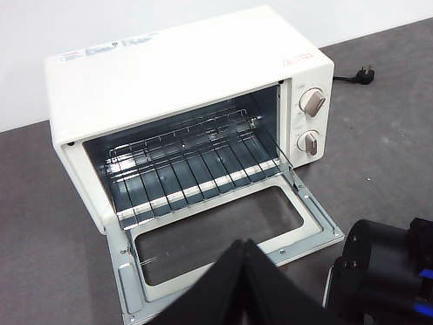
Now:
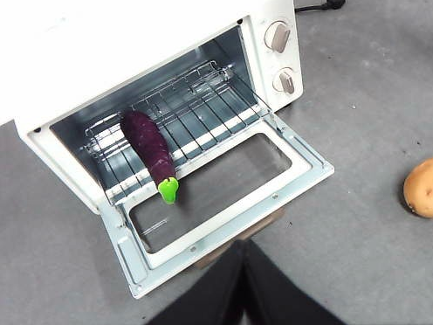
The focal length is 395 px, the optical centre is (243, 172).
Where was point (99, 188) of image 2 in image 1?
[111, 208]
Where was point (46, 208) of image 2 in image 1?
[51, 217]
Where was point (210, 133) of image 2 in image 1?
[230, 176]
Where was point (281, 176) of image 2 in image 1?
[291, 233]
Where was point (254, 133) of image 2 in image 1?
[271, 185]
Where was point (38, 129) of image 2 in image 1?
[72, 143]
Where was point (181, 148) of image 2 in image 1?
[198, 185]
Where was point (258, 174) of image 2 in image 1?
[268, 226]
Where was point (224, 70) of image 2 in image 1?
[252, 120]
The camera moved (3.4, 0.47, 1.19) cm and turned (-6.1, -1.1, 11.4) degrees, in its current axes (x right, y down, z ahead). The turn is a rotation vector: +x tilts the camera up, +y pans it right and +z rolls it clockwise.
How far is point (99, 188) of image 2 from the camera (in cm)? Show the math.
Match in image 1: (111, 208)
Lens distortion: small
Without the rotation = (111, 208) rotated by (6.1, 1.1, -11.4) degrees = (126, 190)
Disparity in x = 126 - 99 = 27 px
Pixels from centre = 126 - 243 = -117 px
Depth = (focal length · move right - pixels from centre · move ahead) / disparity = (395 · 3.4 - (-117) · 1.19) / 27 = (1343 - (-139.23)) / 27 = 1482.23 / 27 = 54.9 cm
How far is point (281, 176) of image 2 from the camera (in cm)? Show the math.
Match in image 1: (291, 233)
Lens distortion: small
Without the rotation = (291, 233) rotated by (6.1, 1.1, -11.4) degrees = (305, 180)
Disparity in x = 305 - 281 = 24 px
Pixels from centre = 305 - 243 = 62 px
Depth = (focal length · move right - pixels from centre · move ahead) / disparity = (395 · 3.4 - 62 · 1.19) / 24 = (1343 - 73.78) / 24 = 1269.22 / 24 = 52.9 cm
